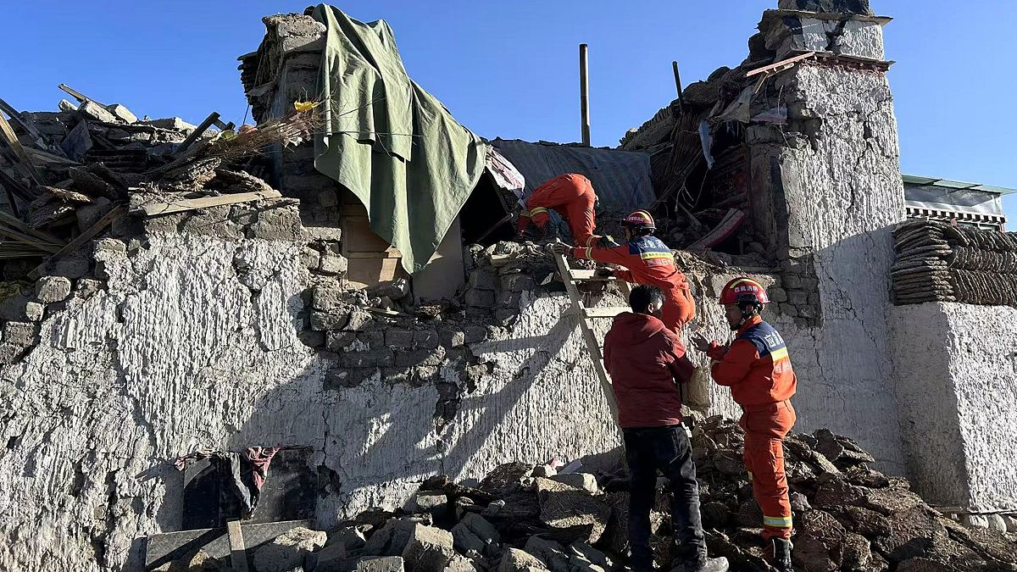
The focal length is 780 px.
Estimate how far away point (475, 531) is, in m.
4.605
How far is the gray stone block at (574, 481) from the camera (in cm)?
526.6
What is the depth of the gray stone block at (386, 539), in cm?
452.7
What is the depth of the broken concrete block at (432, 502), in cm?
512.5
